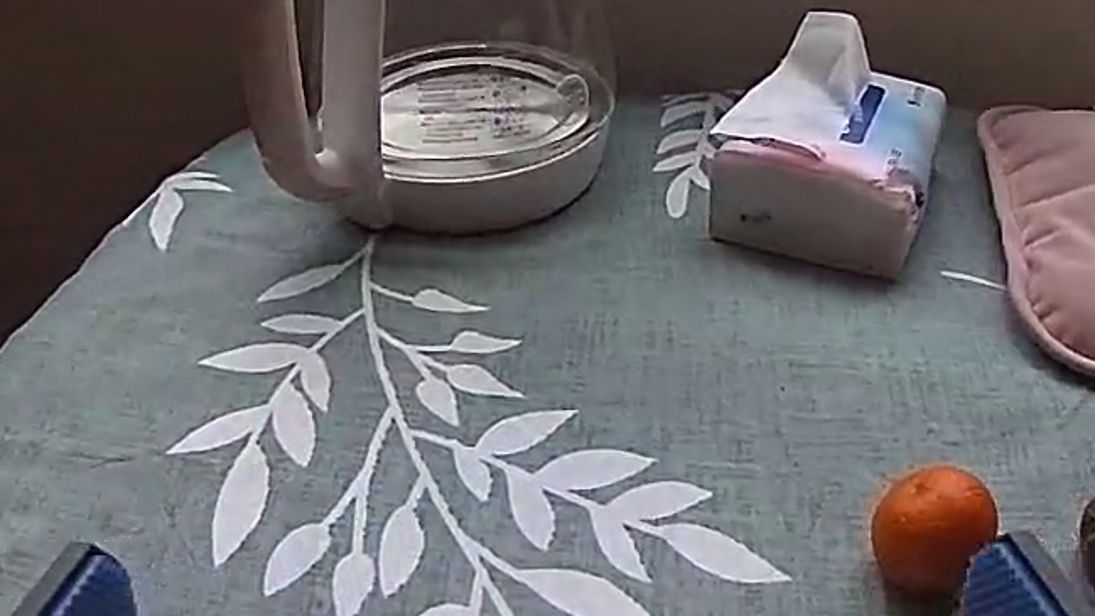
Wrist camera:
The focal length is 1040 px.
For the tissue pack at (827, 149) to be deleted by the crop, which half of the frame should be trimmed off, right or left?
Right.
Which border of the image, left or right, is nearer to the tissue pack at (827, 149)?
Right.
